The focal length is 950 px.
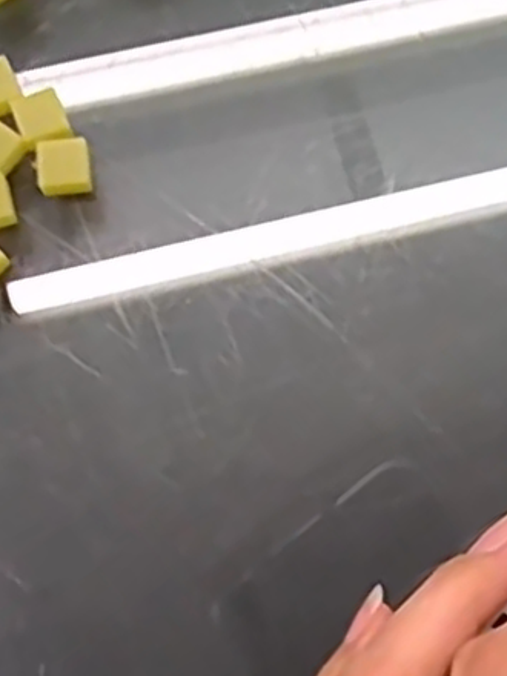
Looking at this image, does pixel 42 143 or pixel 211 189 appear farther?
pixel 211 189

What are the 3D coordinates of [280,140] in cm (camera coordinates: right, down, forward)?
(3.0, -21.3, 103.5)

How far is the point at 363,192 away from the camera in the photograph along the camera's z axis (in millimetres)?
1039

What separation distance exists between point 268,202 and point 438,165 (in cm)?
18.8

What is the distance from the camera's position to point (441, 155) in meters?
1.013

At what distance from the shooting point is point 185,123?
1.027 meters

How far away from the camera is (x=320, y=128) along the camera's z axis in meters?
1.028

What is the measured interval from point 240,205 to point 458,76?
0.267 meters

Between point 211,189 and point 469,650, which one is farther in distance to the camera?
point 211,189

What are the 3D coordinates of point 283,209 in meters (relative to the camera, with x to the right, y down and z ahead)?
(0.034, -0.141, 1.051)

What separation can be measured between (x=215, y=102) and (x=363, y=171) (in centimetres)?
17.3

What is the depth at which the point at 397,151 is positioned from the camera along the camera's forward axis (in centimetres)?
102.2

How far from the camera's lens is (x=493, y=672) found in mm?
146

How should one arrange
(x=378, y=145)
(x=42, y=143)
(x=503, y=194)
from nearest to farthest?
(x=42, y=143), (x=503, y=194), (x=378, y=145)

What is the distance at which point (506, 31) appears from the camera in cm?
94.2

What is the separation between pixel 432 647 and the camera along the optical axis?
0.157m

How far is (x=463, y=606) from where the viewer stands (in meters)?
0.162

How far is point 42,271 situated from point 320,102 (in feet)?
1.145

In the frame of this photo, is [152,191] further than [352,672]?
Yes

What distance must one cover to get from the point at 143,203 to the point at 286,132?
171mm

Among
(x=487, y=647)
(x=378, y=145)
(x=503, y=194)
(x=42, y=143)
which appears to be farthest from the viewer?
(x=378, y=145)

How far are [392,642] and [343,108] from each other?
912 millimetres

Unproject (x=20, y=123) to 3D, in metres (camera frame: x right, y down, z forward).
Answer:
(-0.049, -0.045, 0.207)
